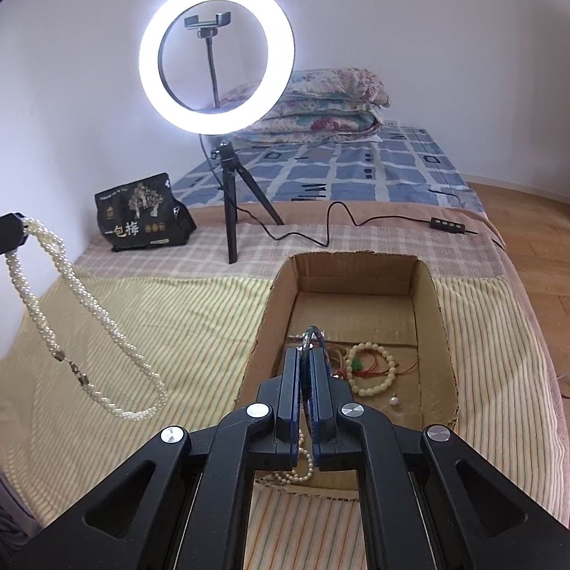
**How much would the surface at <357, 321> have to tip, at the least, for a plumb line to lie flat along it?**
About 87 degrees.

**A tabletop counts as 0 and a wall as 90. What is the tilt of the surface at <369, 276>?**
About 78 degrees.

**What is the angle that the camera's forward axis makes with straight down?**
About 48 degrees.

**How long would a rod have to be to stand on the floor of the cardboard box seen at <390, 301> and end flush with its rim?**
About 0.053 m.

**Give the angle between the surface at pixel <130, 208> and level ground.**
About 72 degrees.

